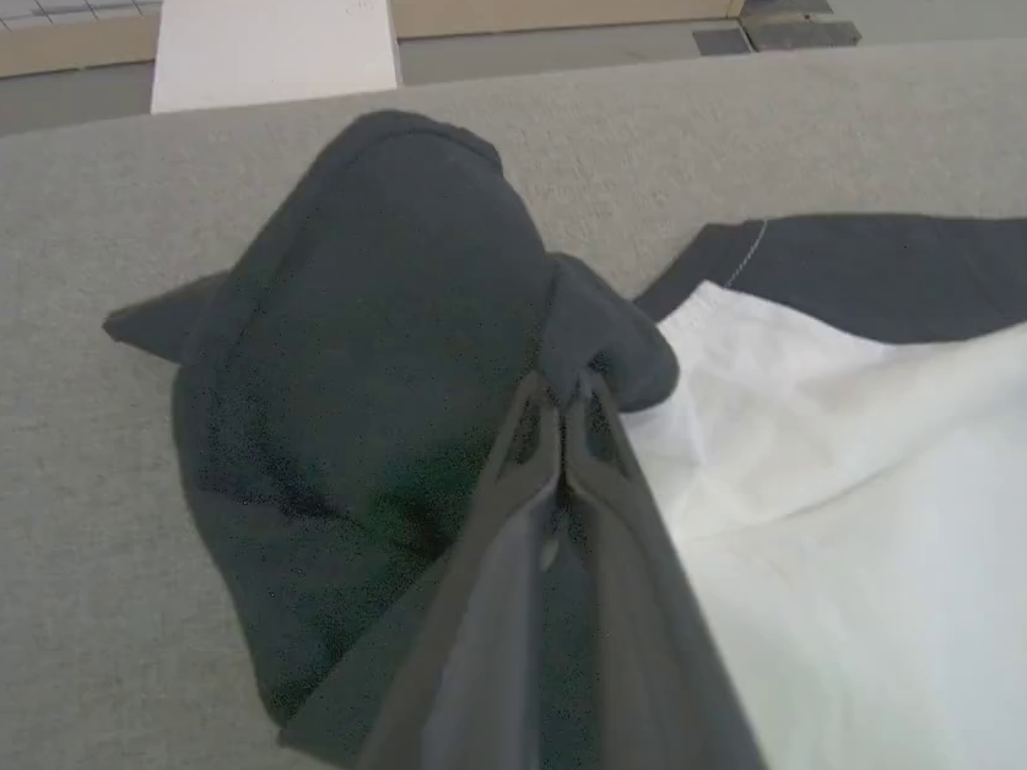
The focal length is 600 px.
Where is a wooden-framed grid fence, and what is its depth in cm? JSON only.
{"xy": [555, 4], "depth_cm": 76.9}
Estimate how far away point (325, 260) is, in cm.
14.3
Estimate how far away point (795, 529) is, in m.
0.19
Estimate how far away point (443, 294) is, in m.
0.14
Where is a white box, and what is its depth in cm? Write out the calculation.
Position in the image: (273, 16)
Opposite edges: (159, 30), (390, 10)
Size in pixels = √((390 − 159)² + (30 − 10)²) = 232 px
True size ≈ 22.5 cm
Depth = focal length × true size / size in pixels = 600 × 22.5 / 232 = 58.2 cm
